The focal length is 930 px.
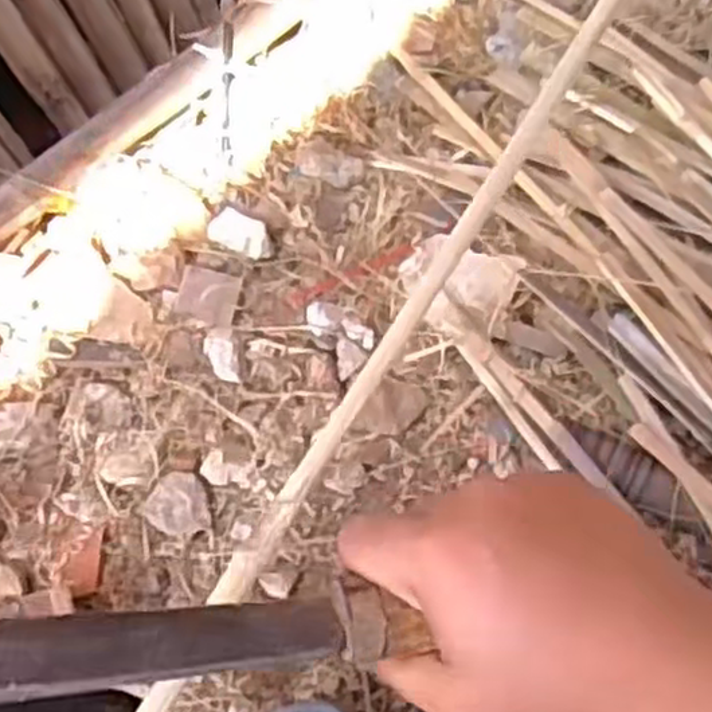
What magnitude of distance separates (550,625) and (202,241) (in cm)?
66.5

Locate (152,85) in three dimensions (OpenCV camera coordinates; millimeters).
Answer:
(-204, -273, 961)

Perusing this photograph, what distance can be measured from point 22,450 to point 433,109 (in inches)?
20.25

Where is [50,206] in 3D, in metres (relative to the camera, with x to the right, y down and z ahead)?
(-0.286, -0.141, 0.906)

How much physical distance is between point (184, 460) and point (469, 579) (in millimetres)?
570

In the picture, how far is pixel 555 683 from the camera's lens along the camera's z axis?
29.1 centimetres

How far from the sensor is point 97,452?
2.752 feet

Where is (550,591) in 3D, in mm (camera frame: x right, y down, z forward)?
(63, 76, 296)

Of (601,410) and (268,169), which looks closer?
(601,410)

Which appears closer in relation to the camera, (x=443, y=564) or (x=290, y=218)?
(x=443, y=564)

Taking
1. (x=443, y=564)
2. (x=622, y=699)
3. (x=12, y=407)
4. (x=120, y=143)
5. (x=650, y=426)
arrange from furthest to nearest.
(x=120, y=143) > (x=12, y=407) > (x=650, y=426) > (x=443, y=564) > (x=622, y=699)

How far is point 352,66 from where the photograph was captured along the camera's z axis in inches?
41.79

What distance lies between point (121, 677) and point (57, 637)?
29mm

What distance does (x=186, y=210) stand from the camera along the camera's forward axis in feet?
3.07

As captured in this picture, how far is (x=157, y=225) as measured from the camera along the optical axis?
946 mm

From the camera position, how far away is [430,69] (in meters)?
1.01

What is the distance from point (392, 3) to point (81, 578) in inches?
27.53

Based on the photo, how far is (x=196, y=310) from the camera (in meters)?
0.86

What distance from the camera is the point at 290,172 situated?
0.94m

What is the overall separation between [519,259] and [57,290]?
43.0 centimetres

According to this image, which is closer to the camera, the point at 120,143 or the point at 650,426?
the point at 650,426

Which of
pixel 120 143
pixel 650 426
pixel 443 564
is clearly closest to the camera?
pixel 443 564

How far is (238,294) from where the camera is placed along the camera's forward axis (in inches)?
34.23
